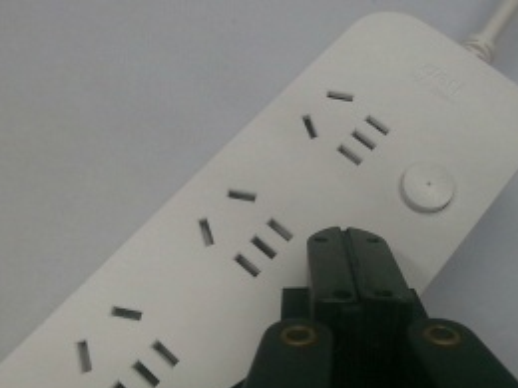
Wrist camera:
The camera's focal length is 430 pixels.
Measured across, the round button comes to 14 millimetres.
